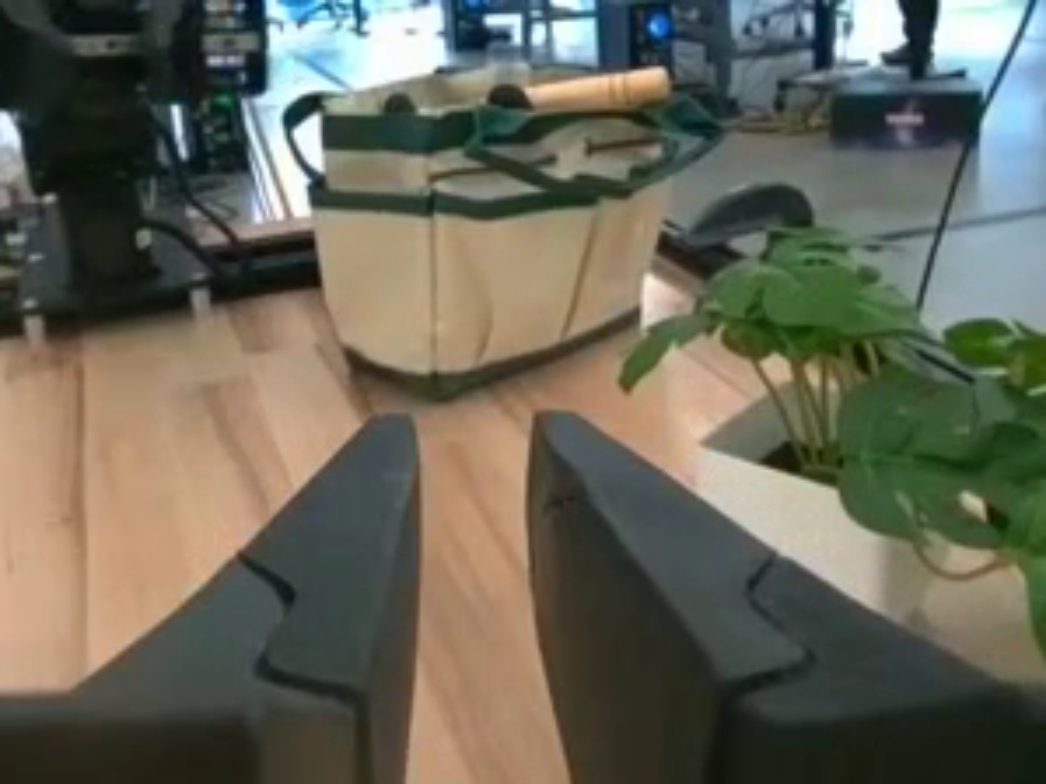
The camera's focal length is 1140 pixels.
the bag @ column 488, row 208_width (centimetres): 19
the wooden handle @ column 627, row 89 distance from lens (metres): 0.58
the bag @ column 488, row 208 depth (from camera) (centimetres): 54
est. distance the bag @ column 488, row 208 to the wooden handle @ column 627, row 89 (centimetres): 11
